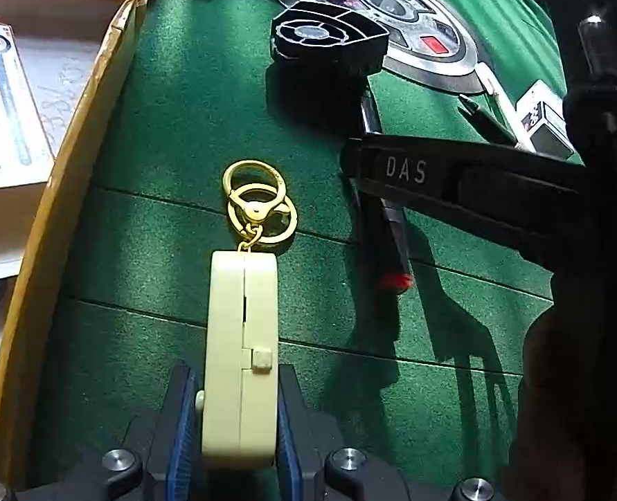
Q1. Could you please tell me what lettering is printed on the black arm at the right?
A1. The letters "DAS"

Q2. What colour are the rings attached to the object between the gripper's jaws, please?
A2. Gold

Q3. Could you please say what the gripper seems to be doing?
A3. Gripping a pale yellow keychain item

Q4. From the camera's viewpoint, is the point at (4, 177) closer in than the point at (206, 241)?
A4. Yes

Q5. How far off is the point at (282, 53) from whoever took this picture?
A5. 8.2 in

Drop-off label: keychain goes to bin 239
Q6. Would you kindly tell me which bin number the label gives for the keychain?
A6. The label gives bin 239 for the keychain.

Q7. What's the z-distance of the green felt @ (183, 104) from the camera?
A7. 7.7 in

